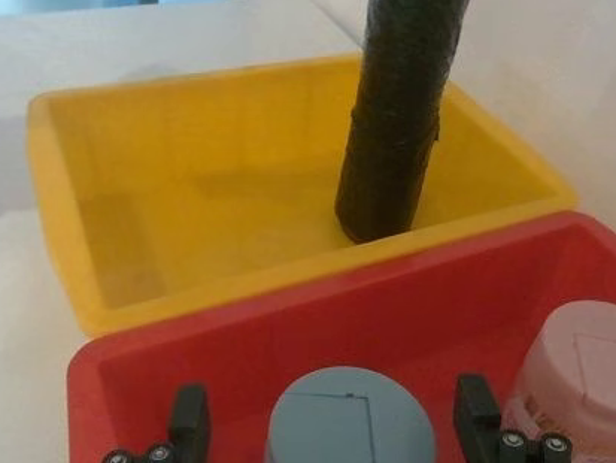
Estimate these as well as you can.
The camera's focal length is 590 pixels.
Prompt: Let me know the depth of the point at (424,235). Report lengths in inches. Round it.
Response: It's 10 inches away.

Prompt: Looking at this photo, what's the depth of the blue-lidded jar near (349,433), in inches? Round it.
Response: About 6 inches.

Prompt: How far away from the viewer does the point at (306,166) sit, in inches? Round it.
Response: About 16 inches.

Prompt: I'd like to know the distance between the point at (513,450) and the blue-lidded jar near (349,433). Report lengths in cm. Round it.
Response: Straight line: 4 centimetres.

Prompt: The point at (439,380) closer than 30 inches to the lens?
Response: yes

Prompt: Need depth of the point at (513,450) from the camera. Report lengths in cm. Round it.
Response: 14 centimetres, roughly.

